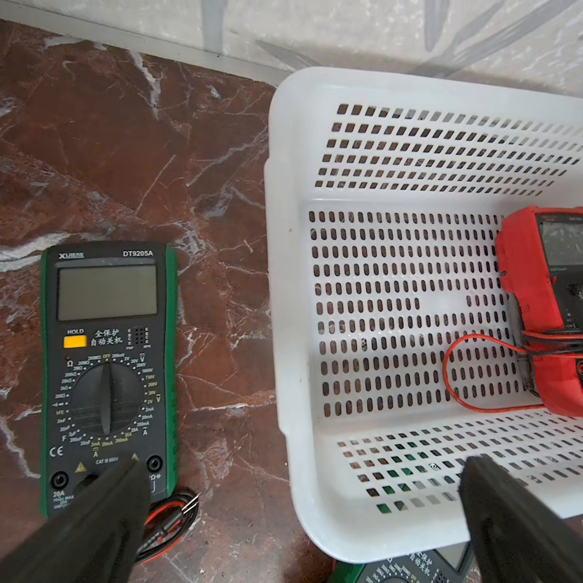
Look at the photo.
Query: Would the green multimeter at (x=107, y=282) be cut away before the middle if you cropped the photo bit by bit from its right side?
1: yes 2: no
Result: 2: no
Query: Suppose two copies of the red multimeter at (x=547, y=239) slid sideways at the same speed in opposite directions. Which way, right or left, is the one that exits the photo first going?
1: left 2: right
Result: 2: right
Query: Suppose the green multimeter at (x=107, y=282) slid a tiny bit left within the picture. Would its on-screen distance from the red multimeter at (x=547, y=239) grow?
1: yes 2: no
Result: 1: yes
